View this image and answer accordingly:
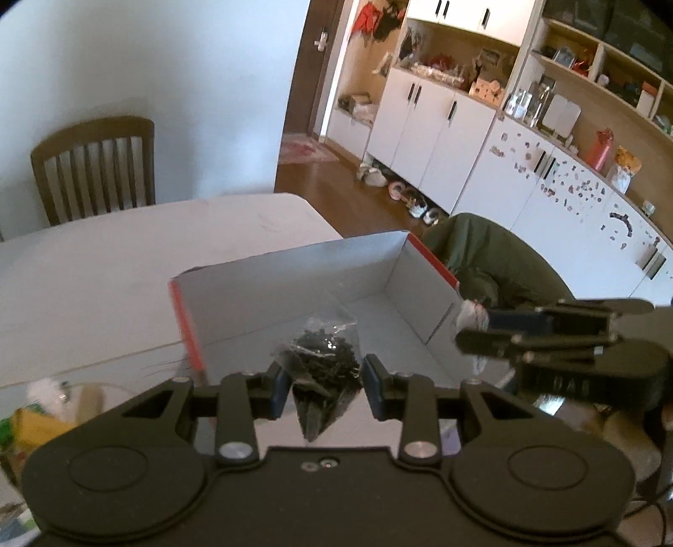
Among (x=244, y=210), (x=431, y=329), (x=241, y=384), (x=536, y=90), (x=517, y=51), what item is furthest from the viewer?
(x=536, y=90)

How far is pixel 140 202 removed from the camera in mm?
957

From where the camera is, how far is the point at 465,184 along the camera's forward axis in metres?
1.794

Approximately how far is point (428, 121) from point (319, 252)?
79.34 inches

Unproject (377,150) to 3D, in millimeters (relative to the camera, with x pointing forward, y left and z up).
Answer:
(2369, -376, 1113)

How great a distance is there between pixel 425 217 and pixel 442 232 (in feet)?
5.060

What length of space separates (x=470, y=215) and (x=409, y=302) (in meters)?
0.404

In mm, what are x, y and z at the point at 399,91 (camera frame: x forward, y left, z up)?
(1985, -513, 1467)

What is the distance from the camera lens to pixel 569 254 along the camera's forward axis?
133.1 centimetres

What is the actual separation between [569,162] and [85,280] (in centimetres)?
191.6

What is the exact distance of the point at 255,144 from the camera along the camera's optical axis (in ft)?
3.886

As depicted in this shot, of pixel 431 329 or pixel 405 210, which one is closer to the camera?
pixel 431 329

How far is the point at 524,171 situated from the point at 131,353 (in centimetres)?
188.4

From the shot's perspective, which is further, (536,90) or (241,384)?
(536,90)

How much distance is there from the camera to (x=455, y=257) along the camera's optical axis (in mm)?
695

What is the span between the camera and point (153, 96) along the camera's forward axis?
2.661ft

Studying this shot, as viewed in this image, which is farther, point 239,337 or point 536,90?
point 536,90

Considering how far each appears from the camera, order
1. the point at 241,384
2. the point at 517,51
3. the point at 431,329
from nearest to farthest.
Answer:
the point at 241,384
the point at 431,329
the point at 517,51

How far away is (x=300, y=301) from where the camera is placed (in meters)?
0.362

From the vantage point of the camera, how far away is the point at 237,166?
121.2cm

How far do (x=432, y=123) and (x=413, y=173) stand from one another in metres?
0.405

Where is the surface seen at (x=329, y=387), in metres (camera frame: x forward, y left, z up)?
(0.135, 0.001, -0.045)

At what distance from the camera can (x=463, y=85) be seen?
5.683 ft
